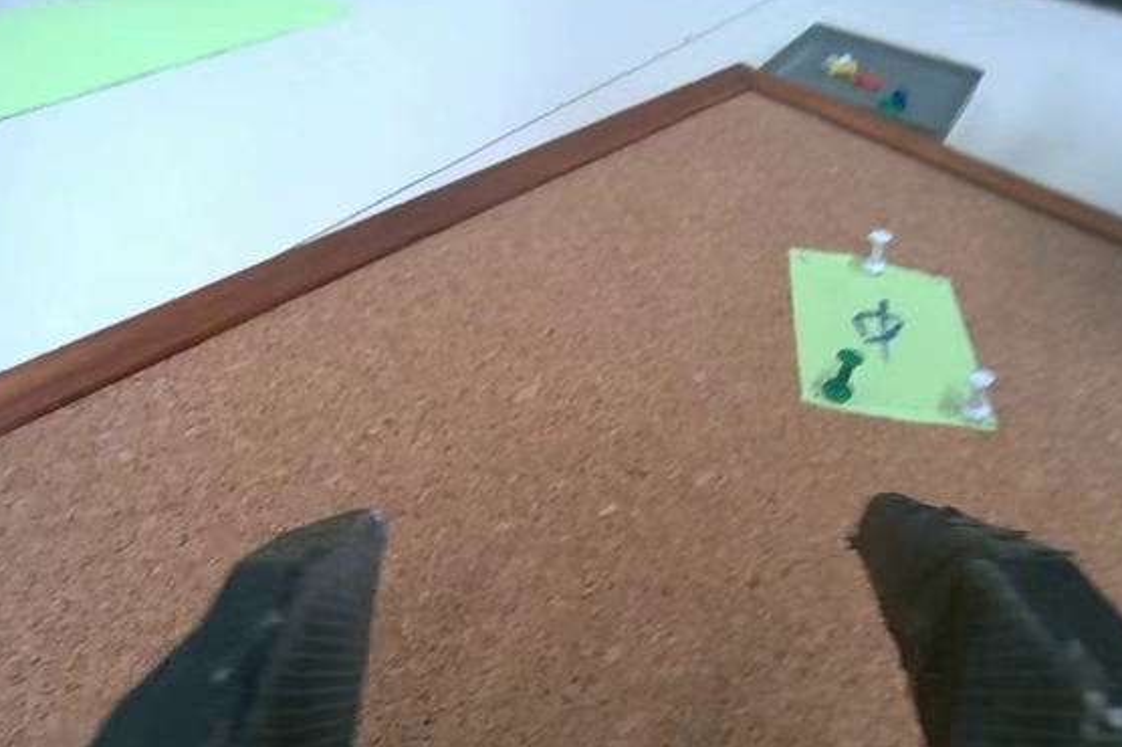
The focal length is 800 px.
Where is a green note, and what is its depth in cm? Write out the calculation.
Location: (896, 317)
Endpoints: (795, 327), (973, 349)
Size in the image = √((973 - 795)² + (349 - 327)²) = 179 px
Physical size ≈ 5.3 cm
Depth = focal length · physical size / size in the image = 800 · 5.3 / 179 = 23.7 cm
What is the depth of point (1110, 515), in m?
0.188
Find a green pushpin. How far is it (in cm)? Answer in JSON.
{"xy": [838, 390], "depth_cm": 20.6}
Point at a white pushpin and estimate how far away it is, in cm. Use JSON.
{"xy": [878, 239], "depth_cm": 24.3}
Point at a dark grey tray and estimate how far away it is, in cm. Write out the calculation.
Location: (941, 85)
Endpoints: (794, 40), (964, 105)
Size in the image = √((964 - 794)² + (105 - 40)²) = 182 px
Physical size ≈ 9.3 cm
Depth = focal length · physical size / size in the image = 800 · 9.3 / 182 = 40.9 cm
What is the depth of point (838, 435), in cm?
19.9
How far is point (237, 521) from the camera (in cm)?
16.5
